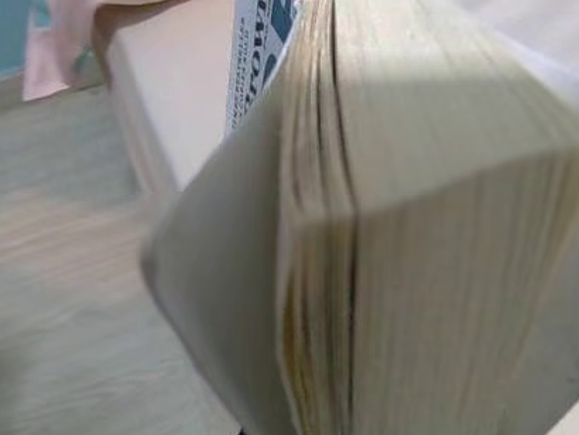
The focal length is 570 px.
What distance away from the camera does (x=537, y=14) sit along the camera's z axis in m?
0.461

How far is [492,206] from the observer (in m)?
0.059

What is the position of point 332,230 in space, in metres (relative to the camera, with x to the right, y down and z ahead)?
(0.004, 0.001, 0.056)

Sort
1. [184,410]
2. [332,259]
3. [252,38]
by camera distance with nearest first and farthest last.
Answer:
1. [332,259]
2. [252,38]
3. [184,410]

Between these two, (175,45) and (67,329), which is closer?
(175,45)

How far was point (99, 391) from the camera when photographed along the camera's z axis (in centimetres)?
79.1

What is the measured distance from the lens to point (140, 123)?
442 millimetres

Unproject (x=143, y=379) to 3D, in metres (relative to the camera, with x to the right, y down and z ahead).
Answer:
(-0.203, 0.224, 0.795)

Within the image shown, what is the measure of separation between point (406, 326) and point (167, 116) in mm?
382

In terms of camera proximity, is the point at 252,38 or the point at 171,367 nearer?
the point at 252,38

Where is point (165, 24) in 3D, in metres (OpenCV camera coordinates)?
(-0.098, -0.153, 0.472)

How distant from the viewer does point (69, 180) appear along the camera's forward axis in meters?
0.984

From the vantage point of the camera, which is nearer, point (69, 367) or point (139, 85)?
point (139, 85)

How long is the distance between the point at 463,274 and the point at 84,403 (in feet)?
2.699

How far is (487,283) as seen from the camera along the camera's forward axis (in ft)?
0.199

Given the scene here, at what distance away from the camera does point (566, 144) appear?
60 mm

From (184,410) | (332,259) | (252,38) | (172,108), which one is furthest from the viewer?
(184,410)

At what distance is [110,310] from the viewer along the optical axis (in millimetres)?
853

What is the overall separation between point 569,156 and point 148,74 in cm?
41.9

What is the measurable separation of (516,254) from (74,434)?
82.2cm

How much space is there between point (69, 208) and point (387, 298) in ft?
3.165

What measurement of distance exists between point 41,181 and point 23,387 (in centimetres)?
34.9

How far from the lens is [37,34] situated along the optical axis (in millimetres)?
528
